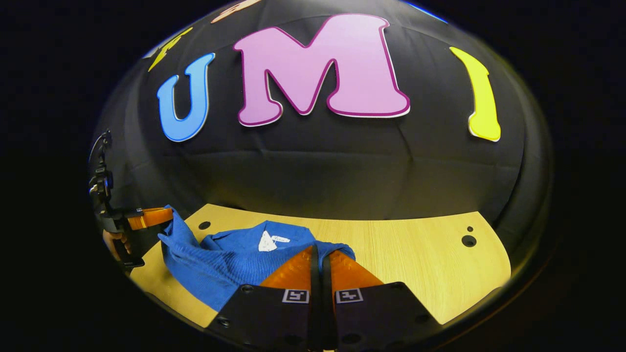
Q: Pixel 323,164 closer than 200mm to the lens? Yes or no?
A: no
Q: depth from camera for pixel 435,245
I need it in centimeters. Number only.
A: 28.2
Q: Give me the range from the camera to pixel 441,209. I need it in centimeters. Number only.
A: 34.9
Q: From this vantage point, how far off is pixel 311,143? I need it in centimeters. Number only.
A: 31.7
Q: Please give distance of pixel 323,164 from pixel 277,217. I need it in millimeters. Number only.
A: 275
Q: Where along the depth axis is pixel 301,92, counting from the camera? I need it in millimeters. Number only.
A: 252
